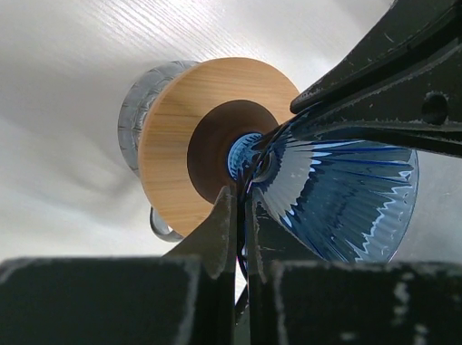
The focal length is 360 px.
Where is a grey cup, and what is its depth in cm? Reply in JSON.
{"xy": [132, 120], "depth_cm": 25.5}
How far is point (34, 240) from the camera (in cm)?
26.9
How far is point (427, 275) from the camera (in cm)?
3.4
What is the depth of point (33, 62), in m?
0.24
